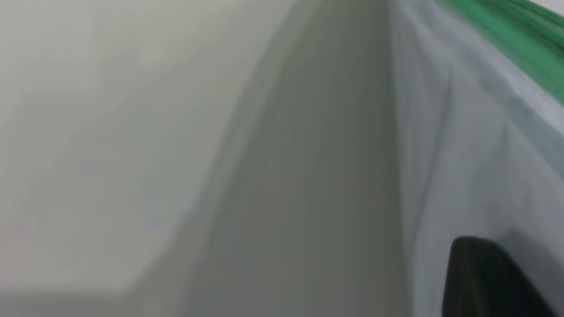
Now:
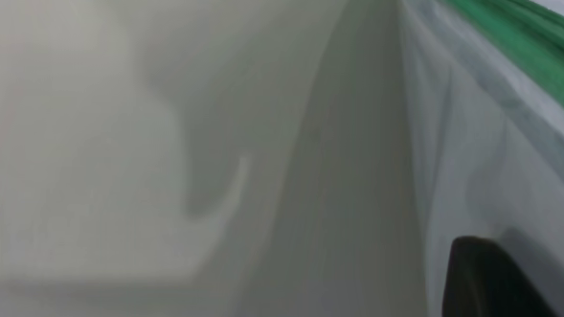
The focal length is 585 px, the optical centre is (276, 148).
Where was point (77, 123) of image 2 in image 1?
out of view
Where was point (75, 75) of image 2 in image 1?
out of view
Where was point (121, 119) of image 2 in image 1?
[263, 5]
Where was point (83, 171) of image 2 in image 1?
[228, 36]
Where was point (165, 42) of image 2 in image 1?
out of view
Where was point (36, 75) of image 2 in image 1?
out of view
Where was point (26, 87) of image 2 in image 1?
out of view
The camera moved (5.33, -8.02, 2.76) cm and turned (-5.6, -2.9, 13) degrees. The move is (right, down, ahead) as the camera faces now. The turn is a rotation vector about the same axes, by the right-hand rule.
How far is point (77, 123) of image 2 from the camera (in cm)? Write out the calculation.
Same point in image 1: out of view, so can't triangulate
Depth ≈ 23.5 cm
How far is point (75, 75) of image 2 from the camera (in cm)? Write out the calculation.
Same point in image 1: out of view, so can't triangulate
Depth ≈ 24.1 cm
